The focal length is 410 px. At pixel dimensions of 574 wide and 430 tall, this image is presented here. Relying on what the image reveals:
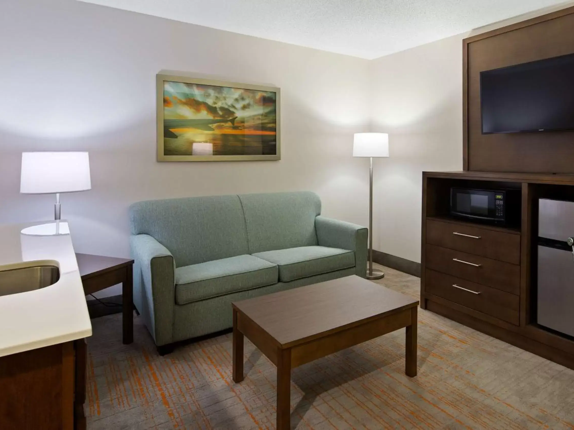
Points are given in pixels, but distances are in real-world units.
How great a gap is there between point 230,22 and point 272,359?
8.96ft

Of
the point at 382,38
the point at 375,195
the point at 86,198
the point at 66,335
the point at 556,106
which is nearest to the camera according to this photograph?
the point at 66,335

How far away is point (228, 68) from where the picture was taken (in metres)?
3.66

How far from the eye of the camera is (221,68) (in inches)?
143

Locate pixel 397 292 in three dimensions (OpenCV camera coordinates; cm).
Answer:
(65, 46, 240)

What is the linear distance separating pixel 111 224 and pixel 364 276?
6.95 ft

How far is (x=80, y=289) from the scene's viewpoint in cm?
121

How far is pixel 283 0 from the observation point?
114 inches

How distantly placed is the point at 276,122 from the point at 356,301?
2210 millimetres

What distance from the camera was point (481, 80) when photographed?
3.01 metres

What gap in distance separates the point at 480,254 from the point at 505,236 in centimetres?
23

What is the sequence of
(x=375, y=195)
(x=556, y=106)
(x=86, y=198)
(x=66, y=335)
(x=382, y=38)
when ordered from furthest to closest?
(x=375, y=195) → (x=382, y=38) → (x=86, y=198) → (x=556, y=106) → (x=66, y=335)

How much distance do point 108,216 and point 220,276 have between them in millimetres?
1088

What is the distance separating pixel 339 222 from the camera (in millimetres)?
3663

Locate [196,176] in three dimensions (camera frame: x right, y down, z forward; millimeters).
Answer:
(-776, -329, 3591)

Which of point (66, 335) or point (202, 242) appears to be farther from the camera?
point (202, 242)

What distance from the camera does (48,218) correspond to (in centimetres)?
301

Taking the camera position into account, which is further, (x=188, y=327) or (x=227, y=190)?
(x=227, y=190)

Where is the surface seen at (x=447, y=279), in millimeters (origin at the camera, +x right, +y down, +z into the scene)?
(1203, 481, 3002)

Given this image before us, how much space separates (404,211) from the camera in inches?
165

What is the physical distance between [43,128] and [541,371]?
355 cm

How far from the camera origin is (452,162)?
3.65m

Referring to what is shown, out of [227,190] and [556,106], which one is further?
[227,190]
